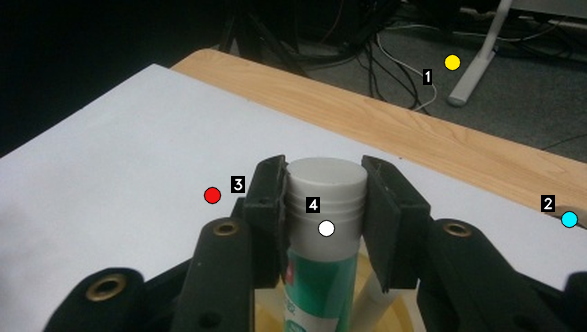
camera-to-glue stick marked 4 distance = 8.8 centimetres
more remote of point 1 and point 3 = point 1
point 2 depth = 25.8 centimetres
